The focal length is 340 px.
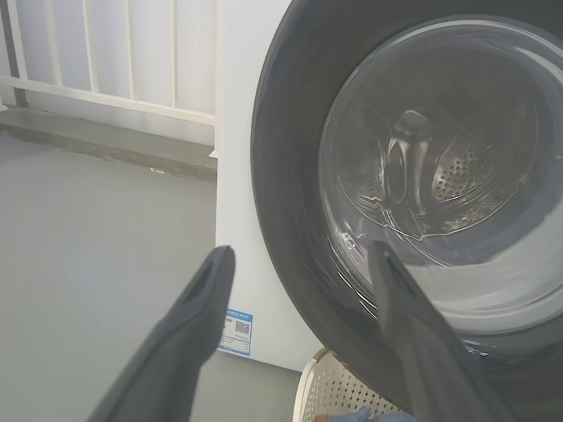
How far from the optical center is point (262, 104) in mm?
384

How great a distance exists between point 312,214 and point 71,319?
548mm

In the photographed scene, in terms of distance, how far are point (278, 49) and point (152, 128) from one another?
1181 mm

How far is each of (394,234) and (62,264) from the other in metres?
0.757

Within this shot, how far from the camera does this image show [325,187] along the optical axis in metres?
0.445

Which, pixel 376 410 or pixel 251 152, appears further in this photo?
pixel 376 410

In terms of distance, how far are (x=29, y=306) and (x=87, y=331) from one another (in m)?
0.146

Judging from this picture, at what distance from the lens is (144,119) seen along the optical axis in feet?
4.559

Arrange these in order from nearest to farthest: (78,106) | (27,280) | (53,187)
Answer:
1. (27,280)
2. (53,187)
3. (78,106)

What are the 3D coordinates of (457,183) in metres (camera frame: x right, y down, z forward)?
(0.231, -0.036, 0.431)

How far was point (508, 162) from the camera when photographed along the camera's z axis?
39.4 centimetres

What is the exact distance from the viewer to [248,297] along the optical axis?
561 mm

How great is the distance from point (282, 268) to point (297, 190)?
114mm

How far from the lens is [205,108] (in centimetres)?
126.7

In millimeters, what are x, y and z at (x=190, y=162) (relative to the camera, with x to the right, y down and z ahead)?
(-326, -175, 1248)

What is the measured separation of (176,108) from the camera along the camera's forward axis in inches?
50.82

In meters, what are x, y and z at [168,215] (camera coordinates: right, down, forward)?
(-0.333, 0.012, 1.043)

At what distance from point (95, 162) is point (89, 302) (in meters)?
0.736

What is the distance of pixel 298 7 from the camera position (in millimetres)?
331

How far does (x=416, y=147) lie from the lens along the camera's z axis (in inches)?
16.67

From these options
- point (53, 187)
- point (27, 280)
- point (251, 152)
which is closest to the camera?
point (251, 152)

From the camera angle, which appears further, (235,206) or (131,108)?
(131,108)

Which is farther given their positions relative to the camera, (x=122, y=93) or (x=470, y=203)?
(x=122, y=93)
